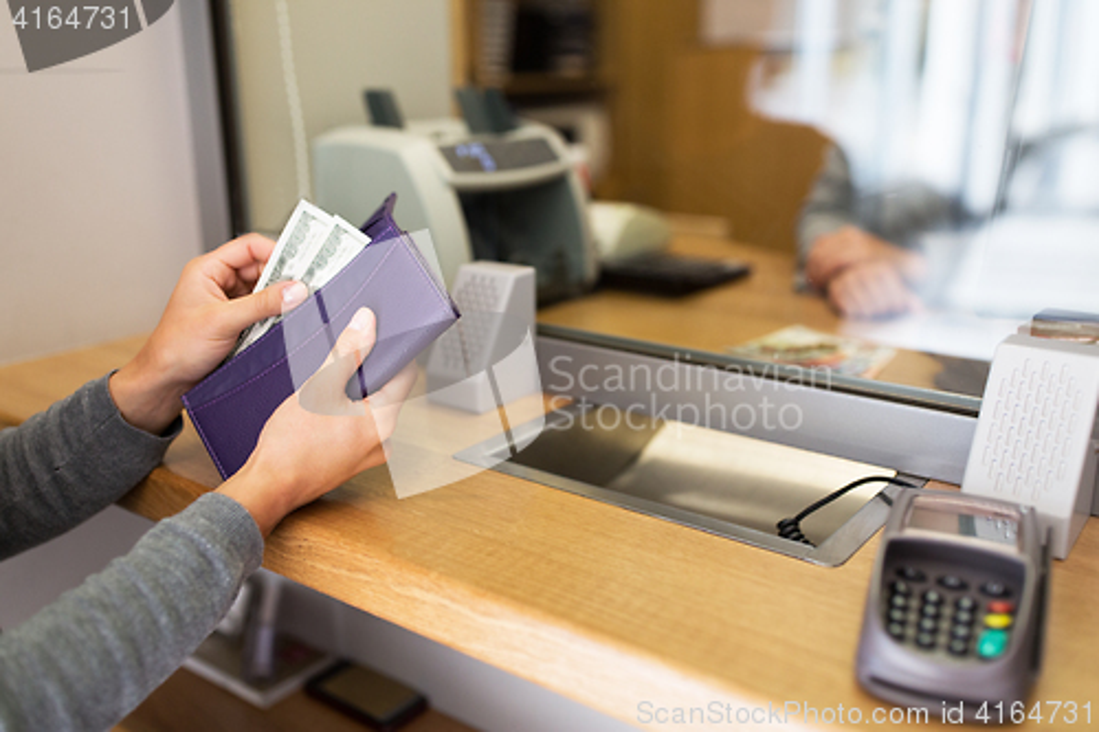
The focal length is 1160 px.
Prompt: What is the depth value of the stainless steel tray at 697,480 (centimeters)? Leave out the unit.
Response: 99.7

